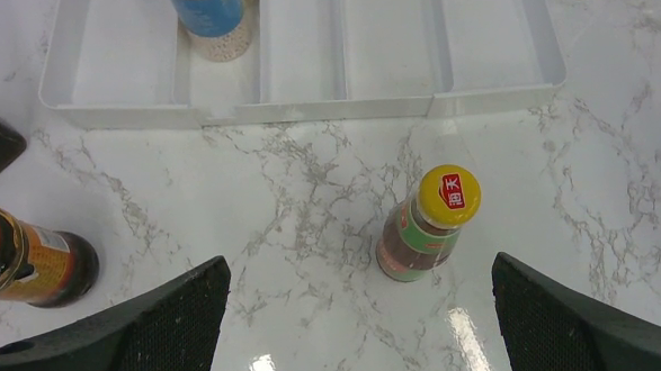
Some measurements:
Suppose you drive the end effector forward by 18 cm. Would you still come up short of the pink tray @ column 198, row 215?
no pink tray in this image

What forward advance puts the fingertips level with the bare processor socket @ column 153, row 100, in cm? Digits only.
bare processor socket not visible

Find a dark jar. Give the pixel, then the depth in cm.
column 42, row 267, 31.9 cm

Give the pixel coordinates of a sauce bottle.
column 413, row 251

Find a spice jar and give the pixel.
column 207, row 8

